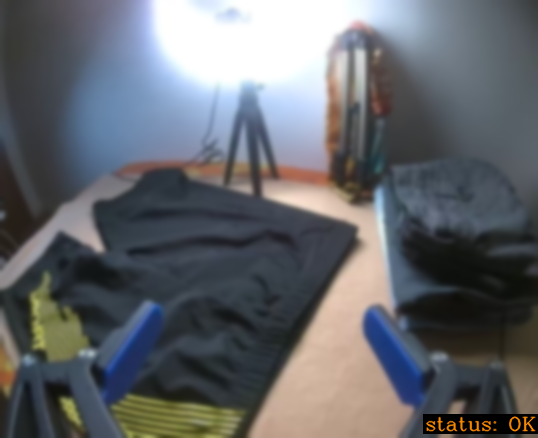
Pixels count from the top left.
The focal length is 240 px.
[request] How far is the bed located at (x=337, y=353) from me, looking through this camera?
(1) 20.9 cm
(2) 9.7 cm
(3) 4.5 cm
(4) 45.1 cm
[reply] (1) 20.9 cm
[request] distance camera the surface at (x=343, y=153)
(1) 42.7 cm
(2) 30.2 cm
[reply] (1) 42.7 cm
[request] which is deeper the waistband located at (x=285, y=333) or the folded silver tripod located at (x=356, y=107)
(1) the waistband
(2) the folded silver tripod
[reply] (2) the folded silver tripod
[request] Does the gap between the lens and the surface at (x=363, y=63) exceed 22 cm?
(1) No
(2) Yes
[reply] (2) Yes
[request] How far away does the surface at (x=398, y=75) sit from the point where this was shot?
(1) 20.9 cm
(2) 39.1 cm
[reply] (2) 39.1 cm
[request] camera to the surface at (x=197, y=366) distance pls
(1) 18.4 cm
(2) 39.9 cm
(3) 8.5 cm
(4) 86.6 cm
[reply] (1) 18.4 cm
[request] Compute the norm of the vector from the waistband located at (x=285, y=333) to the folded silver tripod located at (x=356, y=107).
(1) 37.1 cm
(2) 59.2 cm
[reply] (1) 37.1 cm
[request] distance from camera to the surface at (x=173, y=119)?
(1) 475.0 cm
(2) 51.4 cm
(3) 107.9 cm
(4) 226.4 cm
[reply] (2) 51.4 cm
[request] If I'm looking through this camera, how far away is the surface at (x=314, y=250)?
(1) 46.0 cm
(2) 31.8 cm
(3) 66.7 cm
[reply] (2) 31.8 cm
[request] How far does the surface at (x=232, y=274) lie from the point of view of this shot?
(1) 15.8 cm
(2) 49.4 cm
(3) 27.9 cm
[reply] (3) 27.9 cm
